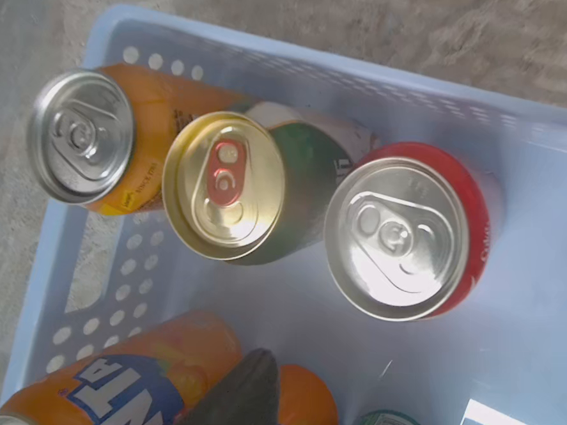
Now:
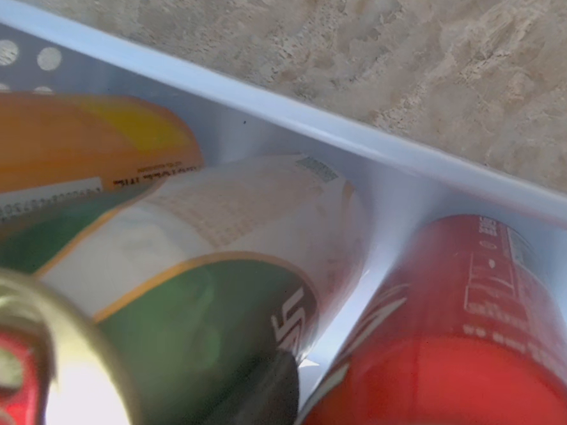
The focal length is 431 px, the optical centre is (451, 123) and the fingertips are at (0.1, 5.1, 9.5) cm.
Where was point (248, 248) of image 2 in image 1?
[322, 128]
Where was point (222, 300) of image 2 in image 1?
[313, 138]
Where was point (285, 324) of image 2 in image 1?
[340, 169]
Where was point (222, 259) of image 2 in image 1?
[311, 125]
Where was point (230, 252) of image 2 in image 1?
[314, 125]
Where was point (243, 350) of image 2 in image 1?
[322, 164]
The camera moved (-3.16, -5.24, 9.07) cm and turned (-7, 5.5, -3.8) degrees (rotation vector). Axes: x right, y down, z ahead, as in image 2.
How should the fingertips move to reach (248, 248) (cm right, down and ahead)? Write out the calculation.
Match in image 1: (322, 128)
Lens distortion: small
With the camera's turn undone = (322, 128) rotated by (7, -5.5, 3.8) degrees = (276, 64)
Parallax in y = 64 - 248 = -184 px
Pixels from centre = 64 - 123 = -59 px
Depth = (focal length * move down - pixels from centre * move ahead) / parallax = (431 * (-5.24) - (-59) * 9.07) / (-184) = (-2258.44 - (-535.13)) / (-184) = -1723.31 / (-184) = 9.4 cm
Right of the camera: about -4.4 cm
Down from the camera: about 2.5 cm
Offset = (right, down, depth) - fingertips = (-4.4, 2.5, 9.4) - (0.1, 5.1, 9.5) = (-4.5, -2.6, -0.1) cm
Is that point where the fingertips would close? no
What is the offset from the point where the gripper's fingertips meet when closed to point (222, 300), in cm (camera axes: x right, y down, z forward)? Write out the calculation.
Match in image 1: (313, 138)
Lens distortion: small
With the camera's turn undone = (313, 138) rotated by (7, -5.5, 3.8) degrees = (266, 74)
Parallax in y = 74 - 300 = -226 px
Pixels from centre = 74 - 123 = -49 px
Depth = (focal length * move down - pixels from centre * move ahead) / parallax = (431 * (-5.24) - (-49) * 9.07) / (-226) = (-2258.44 - (-444.43)) / (-226) = -1814.01 / (-226) = 8.0 cm
Right of the camera: about -4.3 cm
Down from the camera: about 3.1 cm
Offset = (right, down, depth) - fingertips = (-4.3, 3.1, 8.0) - (0.1, 5.1, 9.5) = (-4.4, -2.0, -1.5) cm
Is that point where the fingertips would close? no
